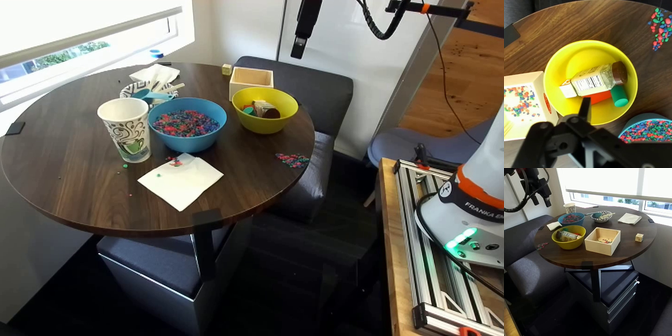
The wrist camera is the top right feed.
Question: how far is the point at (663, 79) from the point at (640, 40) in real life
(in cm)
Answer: 10.6 cm

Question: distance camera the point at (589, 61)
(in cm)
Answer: 36.5 cm

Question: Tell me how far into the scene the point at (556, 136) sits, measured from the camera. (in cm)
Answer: 11.1 cm

